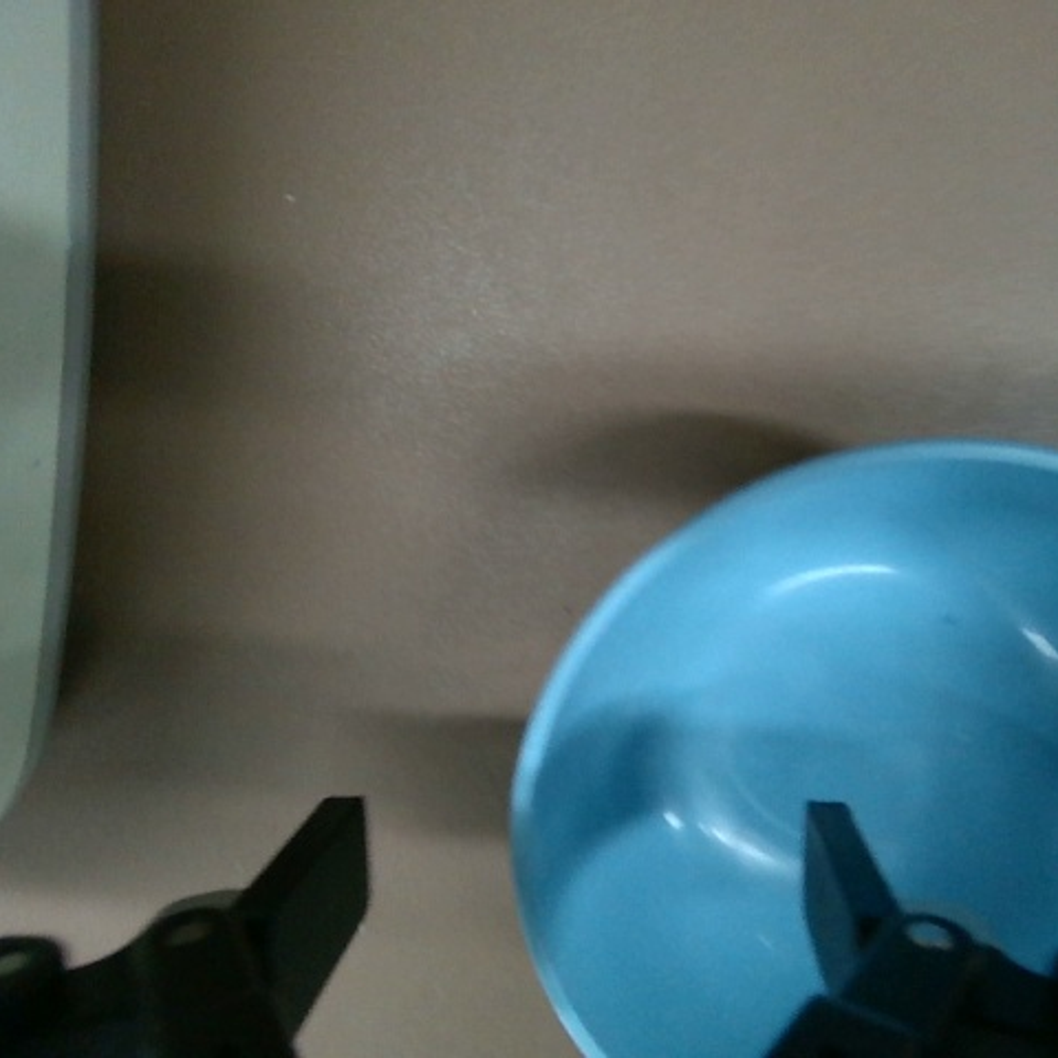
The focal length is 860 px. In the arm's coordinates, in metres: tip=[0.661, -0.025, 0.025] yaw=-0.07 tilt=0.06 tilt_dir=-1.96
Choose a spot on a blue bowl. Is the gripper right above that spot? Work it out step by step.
Blue bowl: pixel (918, 706)
Where the gripper would land: (583, 861)
Gap right in the image ≈ 0.067 m
Gap up in the image ≈ 0.025 m
Image right, in the arm's axes = (cos(yaw), sin(yaw)) = (cos(-0.07), sin(-0.07)) = (0.998, -0.070)
Image up, in the arm's axes = (-sin(yaw), cos(yaw)) = (0.070, 0.998)
Move = gap right × image right + gap up × image up = 0.067 × (0.998, -0.070) + 0.025 × (0.070, 0.998) = (0.069, 0.020) m
Target = tip + move = (0.661, -0.025) + (0.069, 0.020) = (0.730, -0.005) m
Length of the move = √(0.069² + 0.020²) = 0.072 m
Lined up (within 0.02 m)? 0.072 ≥ 0.02, so no
